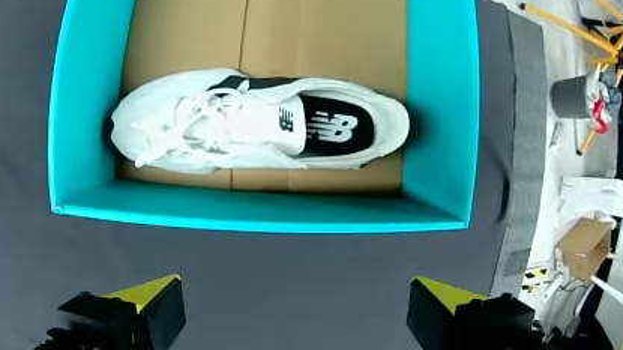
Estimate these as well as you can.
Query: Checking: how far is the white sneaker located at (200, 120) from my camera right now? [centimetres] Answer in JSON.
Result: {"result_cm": 26.4}
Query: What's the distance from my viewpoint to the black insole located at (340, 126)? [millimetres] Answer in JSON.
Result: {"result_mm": 318}
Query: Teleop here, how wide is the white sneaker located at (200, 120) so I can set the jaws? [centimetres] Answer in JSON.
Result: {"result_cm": 7.9}
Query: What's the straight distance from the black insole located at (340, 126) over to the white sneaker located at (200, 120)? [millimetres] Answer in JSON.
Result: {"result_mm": 139}
